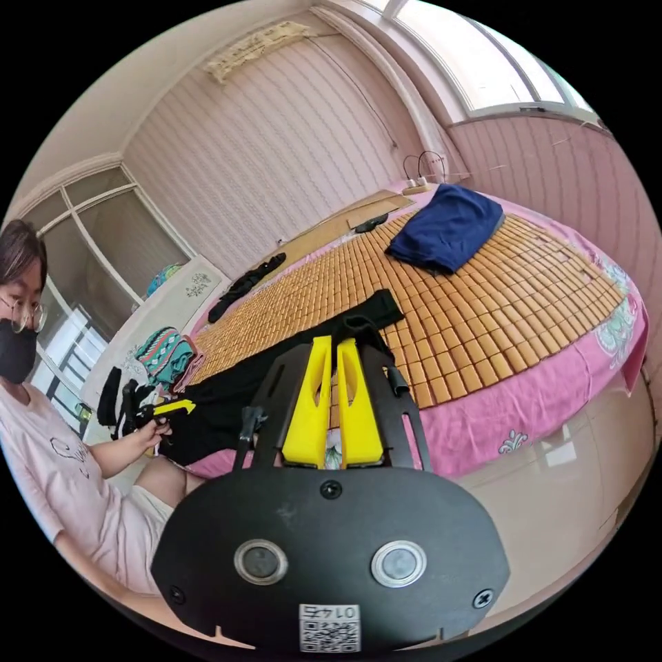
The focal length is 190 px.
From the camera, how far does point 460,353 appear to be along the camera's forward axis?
11.05 inches

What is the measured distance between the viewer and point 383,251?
66.1 centimetres

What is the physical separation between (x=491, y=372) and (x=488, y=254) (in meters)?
0.346

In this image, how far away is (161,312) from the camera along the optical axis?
1424mm

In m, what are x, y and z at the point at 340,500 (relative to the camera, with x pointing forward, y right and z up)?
(0.041, 0.003, -0.044)

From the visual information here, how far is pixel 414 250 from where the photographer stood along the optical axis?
1.665 ft

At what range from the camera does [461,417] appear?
0.733 ft

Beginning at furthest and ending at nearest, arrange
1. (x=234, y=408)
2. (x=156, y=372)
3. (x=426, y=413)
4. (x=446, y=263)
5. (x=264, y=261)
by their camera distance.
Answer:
(x=264, y=261) → (x=156, y=372) → (x=234, y=408) → (x=446, y=263) → (x=426, y=413)

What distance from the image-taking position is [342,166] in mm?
1481

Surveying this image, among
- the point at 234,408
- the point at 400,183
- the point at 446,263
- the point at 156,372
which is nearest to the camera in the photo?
the point at 446,263

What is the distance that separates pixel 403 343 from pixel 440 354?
0.079 m

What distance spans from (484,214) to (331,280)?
58.9cm

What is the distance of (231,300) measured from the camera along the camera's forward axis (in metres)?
1.441

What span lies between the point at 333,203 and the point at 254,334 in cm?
173.5

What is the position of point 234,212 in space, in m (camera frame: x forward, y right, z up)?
(1.782, -1.067, 1.422)

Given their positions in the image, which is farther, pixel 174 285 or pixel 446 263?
pixel 174 285

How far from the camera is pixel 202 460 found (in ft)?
1.494

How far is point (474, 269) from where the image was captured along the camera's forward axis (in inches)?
14.68

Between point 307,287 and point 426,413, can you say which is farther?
point 307,287

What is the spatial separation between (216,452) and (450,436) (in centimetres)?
56.4

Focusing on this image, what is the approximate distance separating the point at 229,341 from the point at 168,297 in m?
1.326

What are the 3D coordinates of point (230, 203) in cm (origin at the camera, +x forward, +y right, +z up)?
(170.3, -110.0, 150.4)
